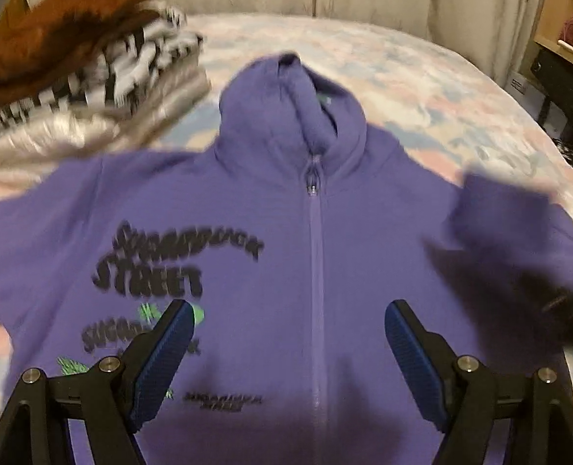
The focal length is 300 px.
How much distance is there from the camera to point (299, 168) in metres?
0.299

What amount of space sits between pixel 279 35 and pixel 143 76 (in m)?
0.533

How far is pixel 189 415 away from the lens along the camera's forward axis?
15.1 cm

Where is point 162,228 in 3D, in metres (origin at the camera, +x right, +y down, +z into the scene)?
(-0.100, -0.003, 0.232)

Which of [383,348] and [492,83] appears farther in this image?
[492,83]

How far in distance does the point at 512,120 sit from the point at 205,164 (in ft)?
2.205

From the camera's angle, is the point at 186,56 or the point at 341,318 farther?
the point at 186,56

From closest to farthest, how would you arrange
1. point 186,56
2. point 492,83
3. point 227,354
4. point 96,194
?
point 227,354 → point 96,194 → point 186,56 → point 492,83

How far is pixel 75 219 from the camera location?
227mm

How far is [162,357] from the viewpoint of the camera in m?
0.086

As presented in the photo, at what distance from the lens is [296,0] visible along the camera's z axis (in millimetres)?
974

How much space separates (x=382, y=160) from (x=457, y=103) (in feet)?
1.224

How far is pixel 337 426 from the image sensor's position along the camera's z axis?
0.155 metres

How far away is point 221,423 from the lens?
150mm

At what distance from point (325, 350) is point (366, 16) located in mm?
1294

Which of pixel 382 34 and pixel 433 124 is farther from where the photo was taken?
pixel 382 34

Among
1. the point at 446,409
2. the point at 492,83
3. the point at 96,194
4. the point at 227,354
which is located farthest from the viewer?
the point at 492,83

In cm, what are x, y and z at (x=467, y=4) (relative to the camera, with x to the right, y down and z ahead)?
(73.5, -92.3, 80.4)

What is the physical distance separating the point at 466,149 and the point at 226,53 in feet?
1.635

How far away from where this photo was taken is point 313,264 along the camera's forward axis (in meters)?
0.223

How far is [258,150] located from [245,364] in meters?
0.214

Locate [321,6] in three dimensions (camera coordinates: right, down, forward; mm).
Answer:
(137, -920, 983)

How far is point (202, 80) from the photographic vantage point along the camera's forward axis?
1.263ft
